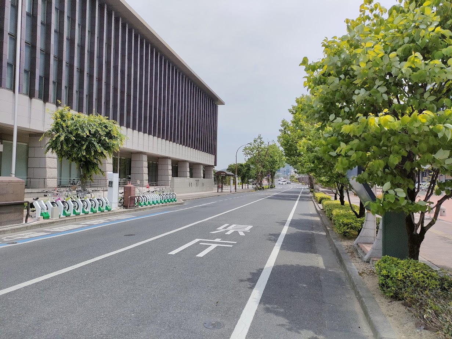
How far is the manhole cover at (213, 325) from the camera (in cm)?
358.6
